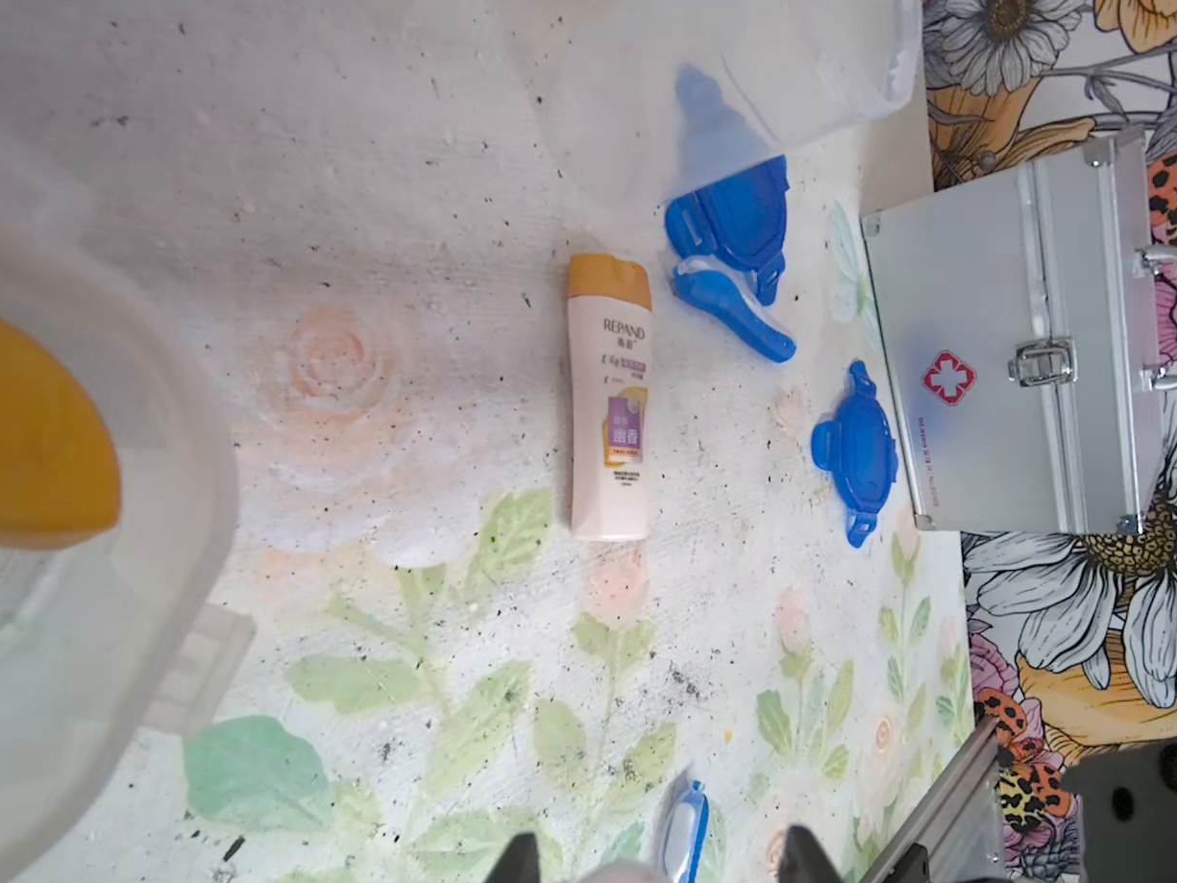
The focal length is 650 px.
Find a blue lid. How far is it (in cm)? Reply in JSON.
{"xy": [851, 444], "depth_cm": 46.9}
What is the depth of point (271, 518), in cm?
21.0
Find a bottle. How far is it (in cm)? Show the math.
Pixel: (607, 288)
Endpoints: (609, 255), (611, 540)
Size in pixels = √((611 − 609)² + (540 − 255)²) = 285 px
True size ≈ 11.8 cm
Depth = focal length × true size / size in pixels = 650 × 11.8 / 285 = 26.9 cm
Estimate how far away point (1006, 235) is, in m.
0.44
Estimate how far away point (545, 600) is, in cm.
28.6
